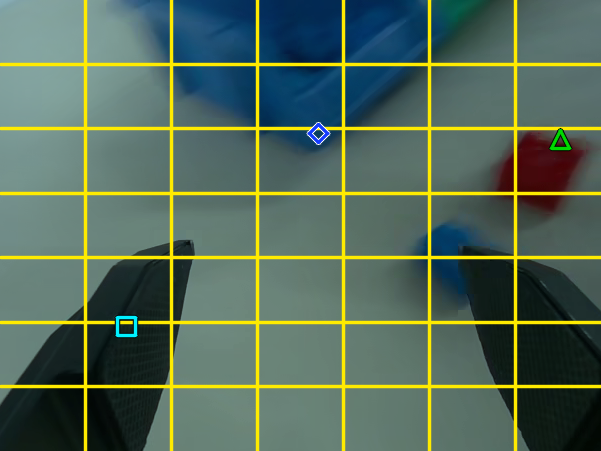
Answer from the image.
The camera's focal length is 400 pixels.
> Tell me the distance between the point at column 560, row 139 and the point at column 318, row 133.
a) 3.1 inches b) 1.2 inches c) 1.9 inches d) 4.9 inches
d) 4.9 inches
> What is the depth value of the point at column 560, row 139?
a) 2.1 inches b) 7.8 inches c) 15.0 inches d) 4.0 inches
b) 7.8 inches
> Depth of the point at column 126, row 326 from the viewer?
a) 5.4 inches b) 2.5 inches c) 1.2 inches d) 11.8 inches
b) 2.5 inches
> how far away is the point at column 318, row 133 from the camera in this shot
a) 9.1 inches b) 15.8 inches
a) 9.1 inches
